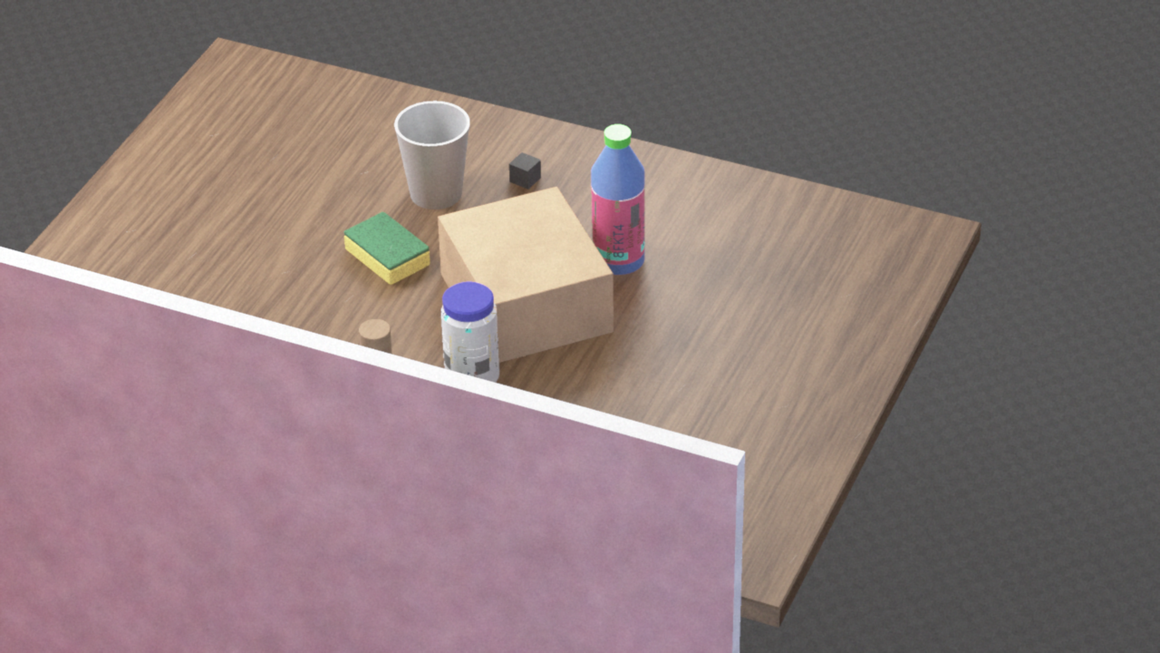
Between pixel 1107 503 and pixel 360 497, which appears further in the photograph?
pixel 1107 503

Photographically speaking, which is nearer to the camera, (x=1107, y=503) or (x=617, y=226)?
(x=617, y=226)

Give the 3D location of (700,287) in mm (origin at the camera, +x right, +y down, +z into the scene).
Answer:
(141, -45, 3489)

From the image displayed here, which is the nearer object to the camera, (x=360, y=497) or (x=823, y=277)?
(x=360, y=497)

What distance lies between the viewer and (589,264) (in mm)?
3385

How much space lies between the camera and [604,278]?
337.2 cm

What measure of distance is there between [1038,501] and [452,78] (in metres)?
1.357

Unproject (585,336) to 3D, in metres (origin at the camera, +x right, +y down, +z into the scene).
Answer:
(0.007, 0.011, 3.416)

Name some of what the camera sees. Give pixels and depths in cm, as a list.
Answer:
- jar [470,331]: 328.8 cm
- box [531,270]: 337.8 cm

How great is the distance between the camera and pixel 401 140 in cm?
355.1

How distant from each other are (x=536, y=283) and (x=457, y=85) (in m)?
1.685

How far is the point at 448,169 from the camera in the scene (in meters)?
3.566

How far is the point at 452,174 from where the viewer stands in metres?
3.577

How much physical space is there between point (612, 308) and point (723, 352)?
13.7 cm

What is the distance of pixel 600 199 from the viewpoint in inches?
135.68

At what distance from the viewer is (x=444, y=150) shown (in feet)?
11.615

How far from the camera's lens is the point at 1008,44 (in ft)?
16.625

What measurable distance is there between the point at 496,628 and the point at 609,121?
2007 millimetres
